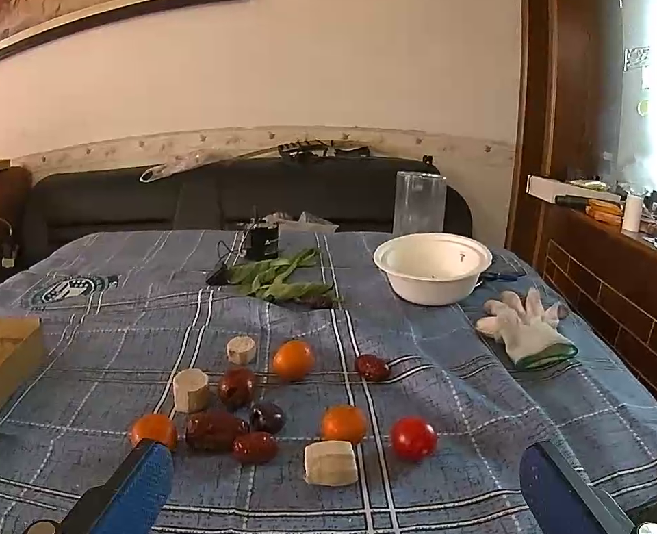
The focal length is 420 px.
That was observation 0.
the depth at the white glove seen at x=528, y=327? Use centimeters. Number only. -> 39.8
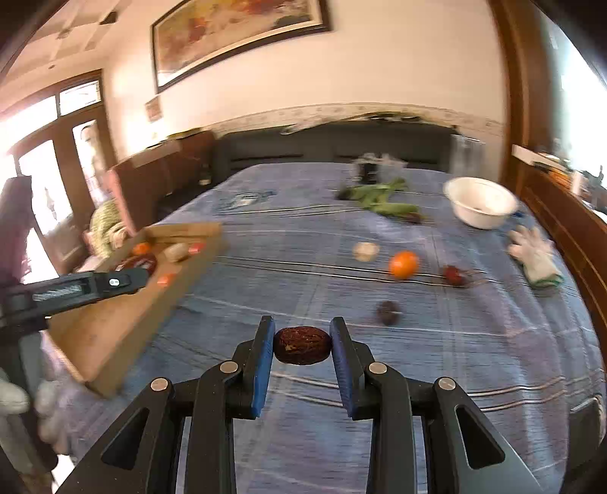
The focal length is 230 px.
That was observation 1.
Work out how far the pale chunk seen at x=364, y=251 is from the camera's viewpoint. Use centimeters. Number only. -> 29.3
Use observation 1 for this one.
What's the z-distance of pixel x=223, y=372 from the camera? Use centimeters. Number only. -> 7.1
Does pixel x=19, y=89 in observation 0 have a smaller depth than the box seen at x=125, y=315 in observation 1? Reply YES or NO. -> NO.
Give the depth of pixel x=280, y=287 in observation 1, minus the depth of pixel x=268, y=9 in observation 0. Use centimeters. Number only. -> -124.2
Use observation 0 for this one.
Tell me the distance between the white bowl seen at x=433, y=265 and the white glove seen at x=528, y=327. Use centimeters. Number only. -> 19.3
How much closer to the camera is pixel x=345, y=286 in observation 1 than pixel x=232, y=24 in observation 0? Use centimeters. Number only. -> 127.4
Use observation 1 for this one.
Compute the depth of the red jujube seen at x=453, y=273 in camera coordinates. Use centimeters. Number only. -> 23.8
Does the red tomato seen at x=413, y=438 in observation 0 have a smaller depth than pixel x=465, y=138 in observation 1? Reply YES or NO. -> YES.
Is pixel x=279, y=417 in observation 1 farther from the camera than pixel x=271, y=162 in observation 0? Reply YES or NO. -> NO.
